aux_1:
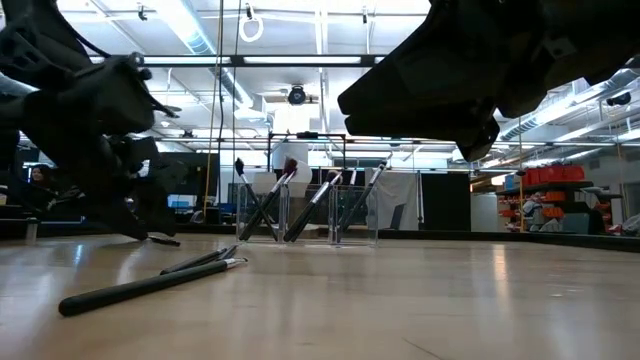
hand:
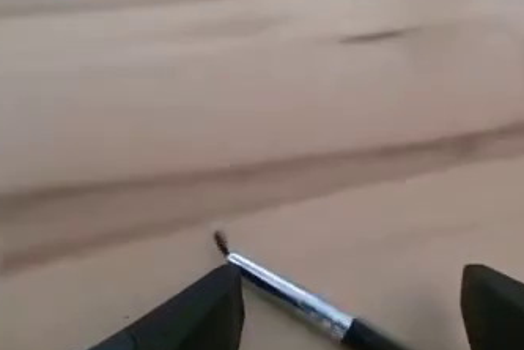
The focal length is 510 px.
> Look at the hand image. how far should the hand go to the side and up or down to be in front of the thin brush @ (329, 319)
For the TCP to aim directly at the thin brush @ (329, 319), the required in-plane correction is 0.6 centimeters to the left and 0.4 centimeters down.
